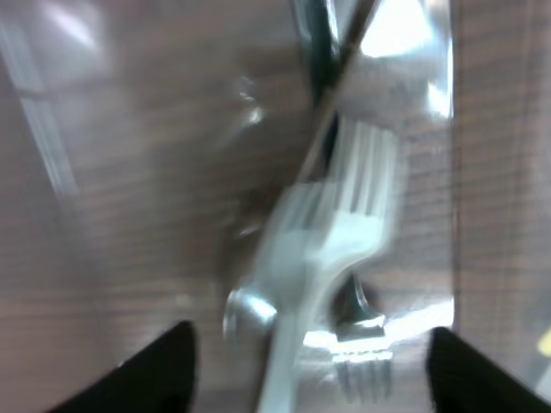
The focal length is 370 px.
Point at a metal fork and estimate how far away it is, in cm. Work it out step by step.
Pixel: (361, 351)
Endpoints: (336, 338), (386, 338)
Apparent span = 386 - 336 = 50 px
Physical span ≈ 2.4 cm
Depth = focal length * physical span / apparent span = 370 * 2.4 / 50 = 17.8 cm
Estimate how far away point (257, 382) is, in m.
0.190
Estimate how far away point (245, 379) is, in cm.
18.9
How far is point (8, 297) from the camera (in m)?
0.174
